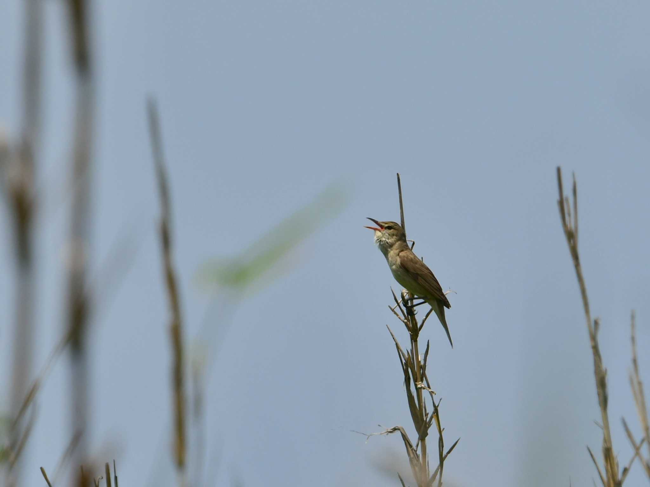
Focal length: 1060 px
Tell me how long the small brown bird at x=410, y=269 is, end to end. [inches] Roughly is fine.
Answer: 7
